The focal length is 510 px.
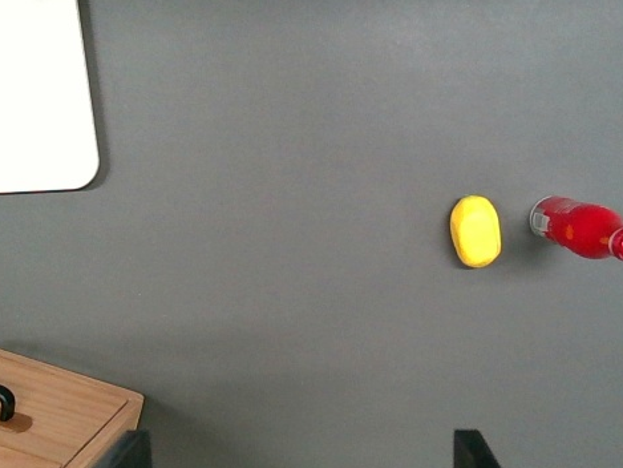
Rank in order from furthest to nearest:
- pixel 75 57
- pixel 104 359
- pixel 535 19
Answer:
pixel 104 359 > pixel 75 57 > pixel 535 19

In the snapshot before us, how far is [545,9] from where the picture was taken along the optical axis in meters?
0.550

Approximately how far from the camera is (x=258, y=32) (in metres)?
0.572

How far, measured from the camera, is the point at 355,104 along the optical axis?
57.6 cm

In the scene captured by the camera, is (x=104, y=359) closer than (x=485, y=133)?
No

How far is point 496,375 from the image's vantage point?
0.614 metres

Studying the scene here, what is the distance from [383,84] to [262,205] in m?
0.191

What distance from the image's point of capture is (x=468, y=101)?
0.568 metres

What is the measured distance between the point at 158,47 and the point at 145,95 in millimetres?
54

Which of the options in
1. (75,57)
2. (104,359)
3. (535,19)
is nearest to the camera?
(535,19)

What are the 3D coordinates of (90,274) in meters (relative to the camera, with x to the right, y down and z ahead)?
(-0.266, 0.050, 0.624)

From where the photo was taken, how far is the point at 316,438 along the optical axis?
639mm

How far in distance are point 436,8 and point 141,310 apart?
1.587 feet

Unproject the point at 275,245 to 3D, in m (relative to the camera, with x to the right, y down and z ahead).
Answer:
(-0.042, 0.014, 0.605)

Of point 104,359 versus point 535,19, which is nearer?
point 535,19

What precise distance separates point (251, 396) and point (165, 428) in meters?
0.123

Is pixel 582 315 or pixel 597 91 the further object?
pixel 582 315

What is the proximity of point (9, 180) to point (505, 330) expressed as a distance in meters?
0.614

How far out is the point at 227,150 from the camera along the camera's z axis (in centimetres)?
59.3

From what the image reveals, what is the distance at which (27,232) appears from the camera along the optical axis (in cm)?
62.1

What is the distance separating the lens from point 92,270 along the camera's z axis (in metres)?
0.624

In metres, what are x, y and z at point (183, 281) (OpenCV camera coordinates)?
(-0.153, 0.057, 0.618)

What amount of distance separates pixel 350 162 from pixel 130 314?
0.323 meters
